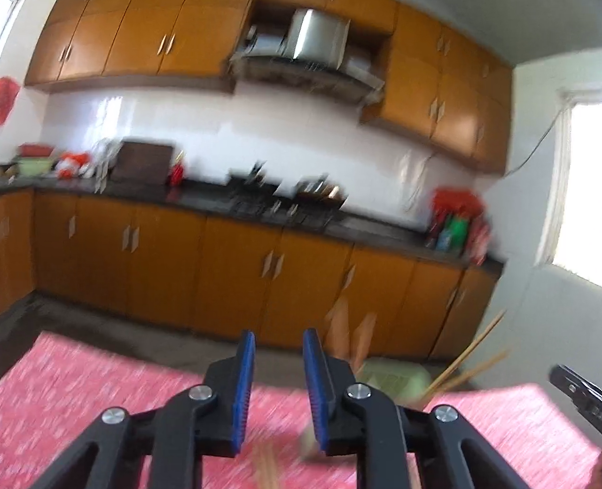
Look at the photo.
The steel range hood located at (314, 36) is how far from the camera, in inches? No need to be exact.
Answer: Depth: 56 inches.
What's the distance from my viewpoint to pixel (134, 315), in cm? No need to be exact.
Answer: Around 140 centimetres.
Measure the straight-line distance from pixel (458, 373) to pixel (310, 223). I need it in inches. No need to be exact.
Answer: It comes to 62 inches.
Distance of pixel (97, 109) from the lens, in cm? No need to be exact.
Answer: About 160 centimetres from the camera.
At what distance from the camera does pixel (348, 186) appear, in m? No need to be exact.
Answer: Close to 1.98 metres.
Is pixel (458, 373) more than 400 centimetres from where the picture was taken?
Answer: No
